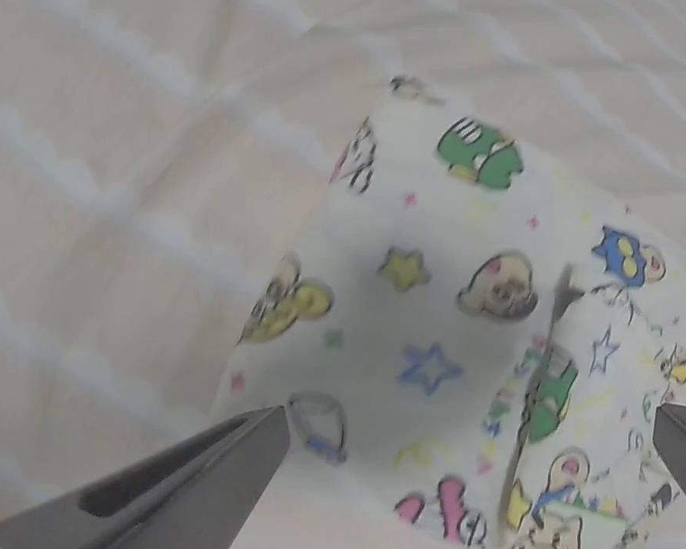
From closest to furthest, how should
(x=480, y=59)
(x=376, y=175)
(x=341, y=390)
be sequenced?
(x=341, y=390) → (x=376, y=175) → (x=480, y=59)

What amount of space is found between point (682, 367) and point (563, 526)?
138 millimetres

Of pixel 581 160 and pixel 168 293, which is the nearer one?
pixel 168 293

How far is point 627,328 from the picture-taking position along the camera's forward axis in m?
0.19

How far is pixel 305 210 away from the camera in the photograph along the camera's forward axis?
0.702 feet

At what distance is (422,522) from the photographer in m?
0.17

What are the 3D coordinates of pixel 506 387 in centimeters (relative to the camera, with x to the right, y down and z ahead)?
(7.6, 5.6, 18.2)

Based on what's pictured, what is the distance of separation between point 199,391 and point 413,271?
0.12 m

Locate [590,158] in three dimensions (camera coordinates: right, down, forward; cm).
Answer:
(17.5, -8.3, 24.4)

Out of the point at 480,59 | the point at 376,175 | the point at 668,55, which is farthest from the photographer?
the point at 668,55

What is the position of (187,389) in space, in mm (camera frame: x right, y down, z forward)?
(-76, 55, 197)

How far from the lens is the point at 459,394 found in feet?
0.58

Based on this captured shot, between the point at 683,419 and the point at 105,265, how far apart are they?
23.3cm

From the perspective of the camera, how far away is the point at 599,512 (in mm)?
188

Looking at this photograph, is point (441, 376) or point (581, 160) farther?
point (581, 160)

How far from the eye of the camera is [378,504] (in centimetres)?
16.9

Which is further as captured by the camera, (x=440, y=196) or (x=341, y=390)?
(x=440, y=196)

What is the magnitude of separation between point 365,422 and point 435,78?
0.20 meters

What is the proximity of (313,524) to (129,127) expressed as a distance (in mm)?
223

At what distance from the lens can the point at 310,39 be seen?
8.75 inches

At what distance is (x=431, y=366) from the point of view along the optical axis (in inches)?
6.94

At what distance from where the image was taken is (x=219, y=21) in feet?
0.71

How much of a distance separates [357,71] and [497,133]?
0.09 meters
